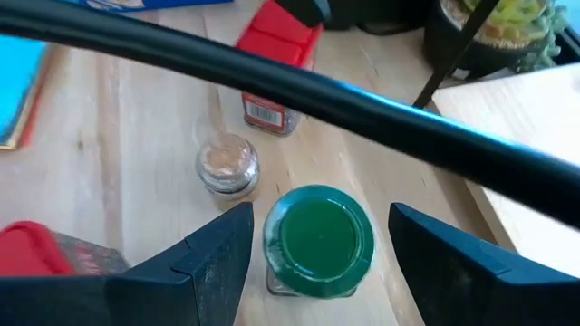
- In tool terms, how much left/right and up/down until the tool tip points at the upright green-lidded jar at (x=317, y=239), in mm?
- Left: 1 mm; down: 12 mm.
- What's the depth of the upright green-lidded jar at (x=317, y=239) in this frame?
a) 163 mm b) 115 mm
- b)
